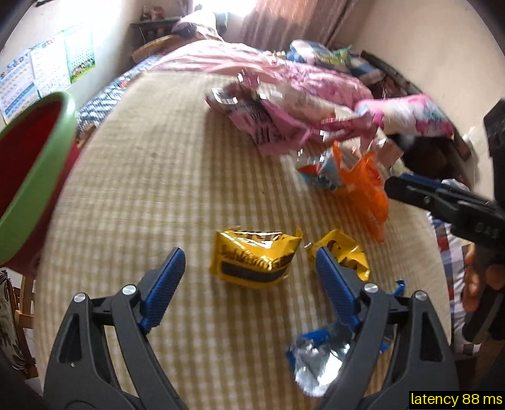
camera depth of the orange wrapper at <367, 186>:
16.4 cm
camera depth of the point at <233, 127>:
22.6 cm
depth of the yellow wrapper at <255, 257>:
10.5 cm
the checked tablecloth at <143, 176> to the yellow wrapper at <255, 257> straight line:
12.7 cm
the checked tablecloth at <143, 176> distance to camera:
15.9 cm
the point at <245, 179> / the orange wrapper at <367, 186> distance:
12.0 cm
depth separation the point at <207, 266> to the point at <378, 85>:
114.3 cm
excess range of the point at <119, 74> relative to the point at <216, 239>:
150.3 cm
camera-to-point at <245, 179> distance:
18.6 cm
